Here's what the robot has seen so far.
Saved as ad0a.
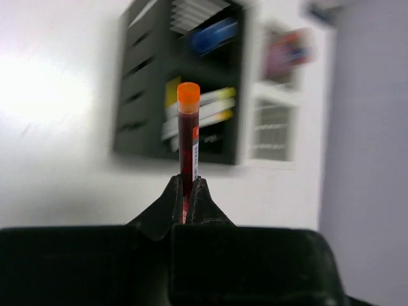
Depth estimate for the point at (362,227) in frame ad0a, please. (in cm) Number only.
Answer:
57.8
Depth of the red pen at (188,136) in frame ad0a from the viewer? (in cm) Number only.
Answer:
12.0
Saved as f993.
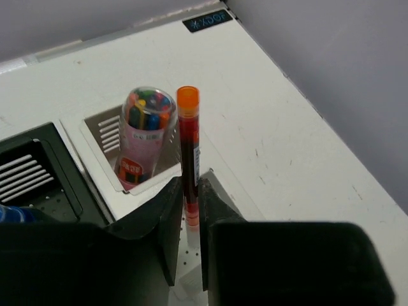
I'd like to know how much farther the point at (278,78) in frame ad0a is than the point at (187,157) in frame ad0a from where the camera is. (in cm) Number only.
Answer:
22.0
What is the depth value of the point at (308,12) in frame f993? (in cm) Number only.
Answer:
44.2
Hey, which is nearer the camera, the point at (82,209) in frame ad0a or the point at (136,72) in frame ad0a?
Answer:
point at (136,72) in frame ad0a
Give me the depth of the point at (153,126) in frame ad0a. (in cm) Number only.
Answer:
23.2
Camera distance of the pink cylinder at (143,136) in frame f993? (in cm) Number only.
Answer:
21.5
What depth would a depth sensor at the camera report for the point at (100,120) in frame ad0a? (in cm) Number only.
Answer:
32.7
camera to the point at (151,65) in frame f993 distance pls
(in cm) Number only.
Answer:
41.7
